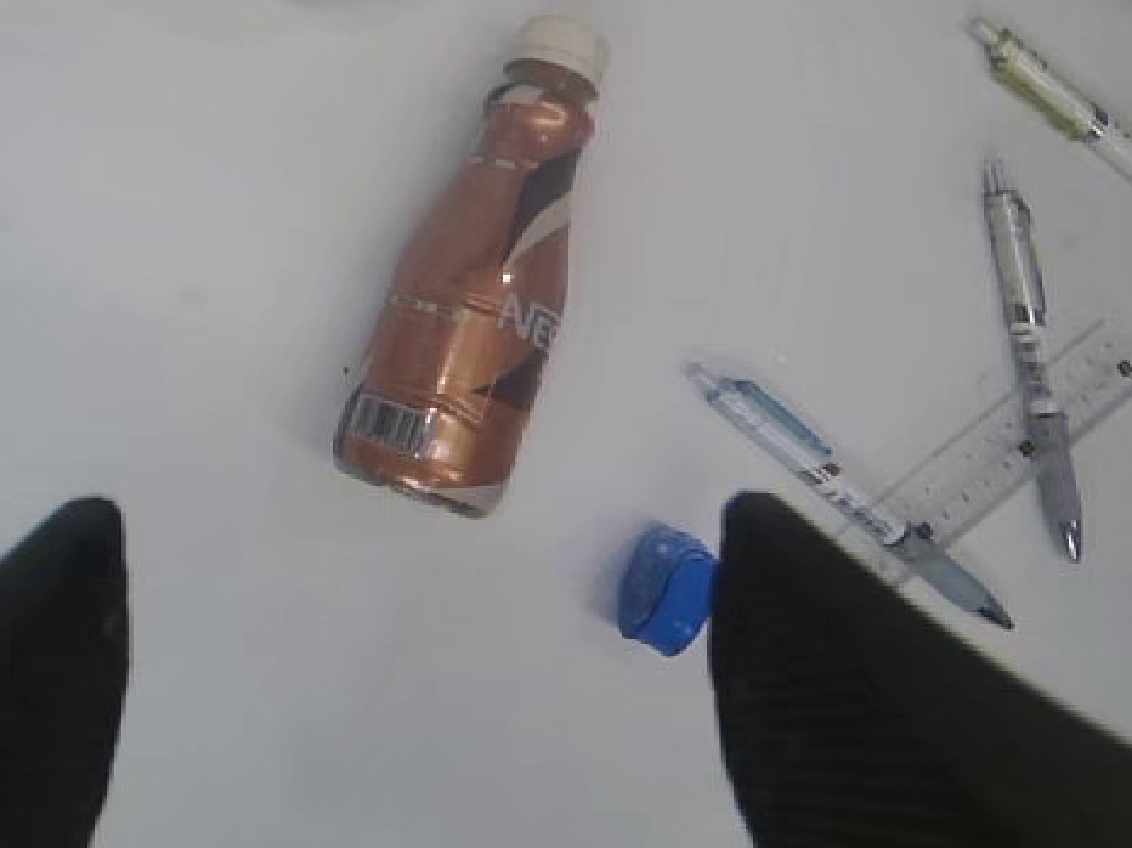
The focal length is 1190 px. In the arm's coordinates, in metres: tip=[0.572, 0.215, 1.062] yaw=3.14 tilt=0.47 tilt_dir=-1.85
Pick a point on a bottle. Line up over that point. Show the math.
Bottle: pixel (433, 421)
Spot straight below the gripper: (290, 426)
Error right in the picture ≈ 0.040 m
Error up in the picture ≈ 0.004 m
Picture right, in the arm's axes = (cos(yaw), sin(yaw)) = (cos(3.14), sin(3.14)) = (-1.000, 0.002)
Picture up, in the arm's axes = (-sin(yaw), cos(yaw)) = (-0.002, -1.000)
Move = error right · picture right + error up · picture up = 0.040 · (-1.000, 0.002) + 0.004 · (-0.002, -1.000) = (-0.040, -0.004) m
Target = tip + move = (0.572, 0.215) + (-0.040, -0.004) = (0.532, 0.211) m
Distance to move = √((-0.040)² + (-0.004)²) = 0.040 m
Lined up before the move (within 0.02 m)? 0.040 ≥ 0.02, so no
